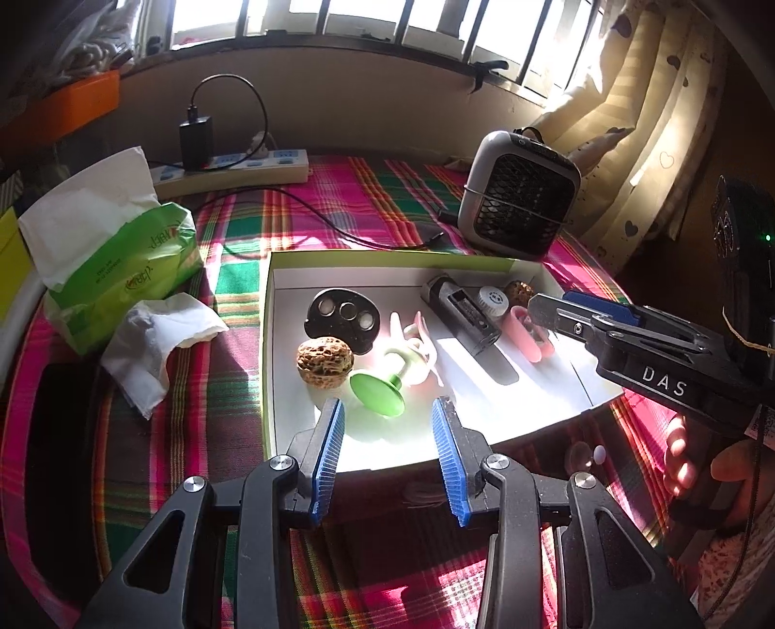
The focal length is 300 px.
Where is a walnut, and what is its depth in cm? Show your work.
Position in the image: (324, 361)
Edges: (297, 362), (353, 362)
Span in the image = 353 - 297 = 56 px
Real span ≈ 3.0 cm
Distance = focal length * real span / span in the image = 300 * 3.0 / 56 = 16.1 cm
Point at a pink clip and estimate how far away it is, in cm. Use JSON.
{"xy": [531, 339], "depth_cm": 20.9}
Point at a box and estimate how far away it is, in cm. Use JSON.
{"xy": [504, 396], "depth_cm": 19.1}
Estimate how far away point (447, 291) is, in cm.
21.4
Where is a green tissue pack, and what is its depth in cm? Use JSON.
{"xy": [151, 254], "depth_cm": 16.2}
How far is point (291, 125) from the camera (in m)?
0.404
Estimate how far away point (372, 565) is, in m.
0.112
